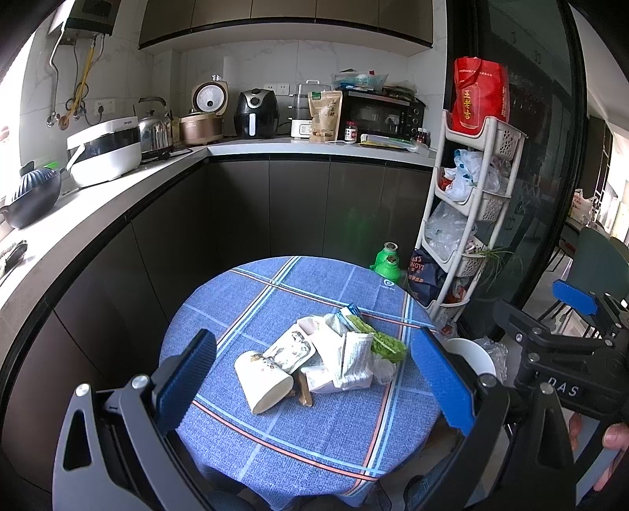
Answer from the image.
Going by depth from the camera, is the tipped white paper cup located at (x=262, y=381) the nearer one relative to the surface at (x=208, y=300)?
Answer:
Yes
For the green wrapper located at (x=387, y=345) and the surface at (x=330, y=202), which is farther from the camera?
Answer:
The surface at (x=330, y=202)
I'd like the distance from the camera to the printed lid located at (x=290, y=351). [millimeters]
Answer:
365 mm
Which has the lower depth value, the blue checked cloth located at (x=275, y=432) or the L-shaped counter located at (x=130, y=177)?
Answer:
The blue checked cloth
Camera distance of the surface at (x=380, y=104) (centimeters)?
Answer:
120.5 cm
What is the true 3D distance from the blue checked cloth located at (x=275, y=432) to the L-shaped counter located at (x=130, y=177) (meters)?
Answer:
0.775 m
